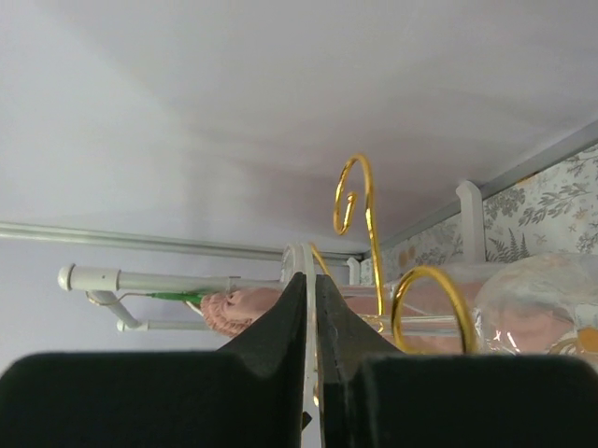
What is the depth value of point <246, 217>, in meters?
Roughly 0.811 m from the viewpoint.
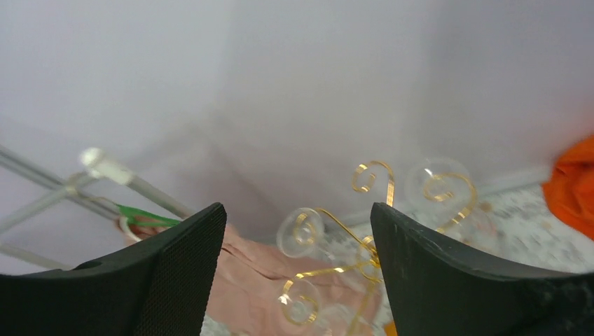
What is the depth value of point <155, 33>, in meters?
Roughly 0.465 m from the viewpoint.
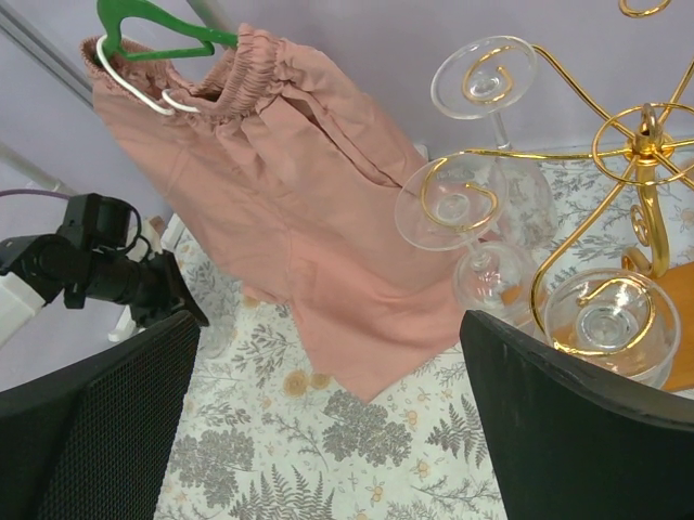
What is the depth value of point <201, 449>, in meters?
Roughly 0.679 m from the viewpoint.
